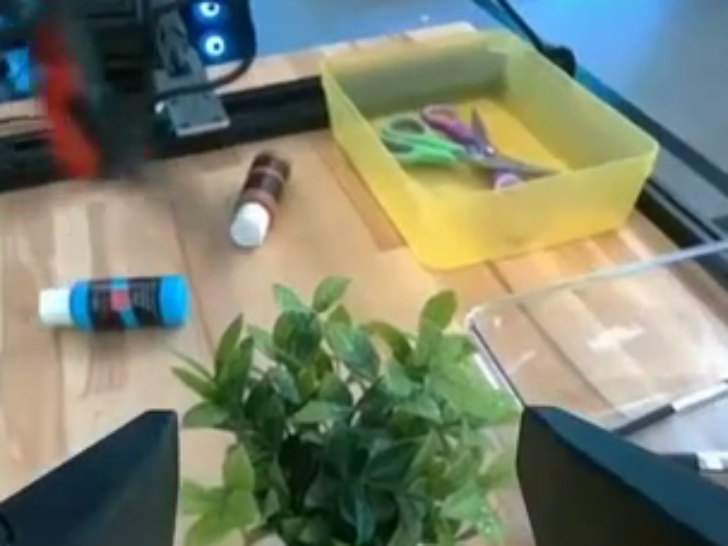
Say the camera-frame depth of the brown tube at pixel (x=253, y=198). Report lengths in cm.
60.8

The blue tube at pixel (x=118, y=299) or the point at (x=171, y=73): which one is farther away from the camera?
point at (x=171, y=73)

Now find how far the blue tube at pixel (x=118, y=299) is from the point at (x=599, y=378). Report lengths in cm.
31.4

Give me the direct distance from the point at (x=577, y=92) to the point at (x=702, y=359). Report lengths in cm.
25.9

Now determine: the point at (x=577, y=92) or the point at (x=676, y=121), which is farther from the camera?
point at (x=676, y=121)

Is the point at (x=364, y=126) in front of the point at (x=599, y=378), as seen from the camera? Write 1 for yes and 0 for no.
0

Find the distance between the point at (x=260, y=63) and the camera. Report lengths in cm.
84.9

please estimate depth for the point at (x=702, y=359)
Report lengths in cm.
50.9

